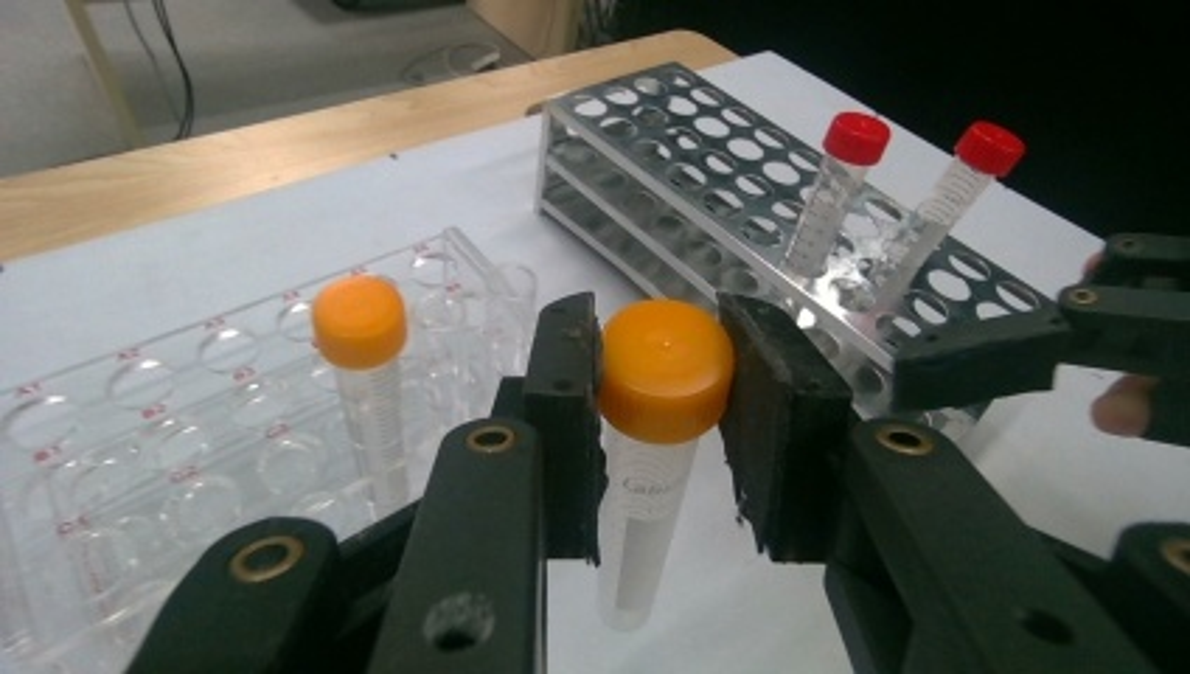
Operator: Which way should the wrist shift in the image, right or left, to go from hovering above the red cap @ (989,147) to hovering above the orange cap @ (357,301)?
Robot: left
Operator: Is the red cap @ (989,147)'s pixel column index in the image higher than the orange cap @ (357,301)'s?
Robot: yes
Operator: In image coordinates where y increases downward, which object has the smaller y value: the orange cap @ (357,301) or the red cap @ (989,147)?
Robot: the red cap
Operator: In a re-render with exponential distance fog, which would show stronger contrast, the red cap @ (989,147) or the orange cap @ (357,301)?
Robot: the orange cap
